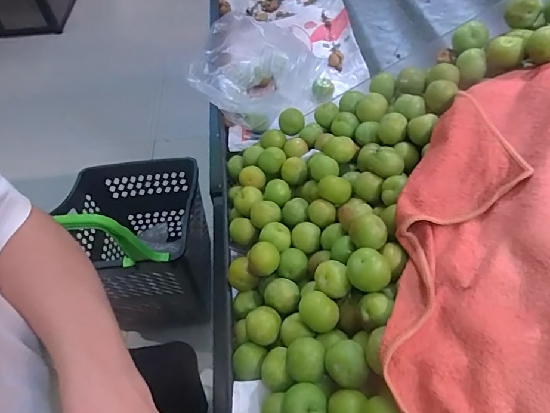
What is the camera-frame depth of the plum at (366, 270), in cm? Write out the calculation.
Opposite edges: (346, 270), (391, 270)
Physical size across the line of sight ≈ 4.5 cm
Size in the image = 391 − 346 = 45 px
Focal length ≈ 390 px
Depth = focal length × physical size / size in the image = 390 × 4.5 / 45 = 39.0 cm
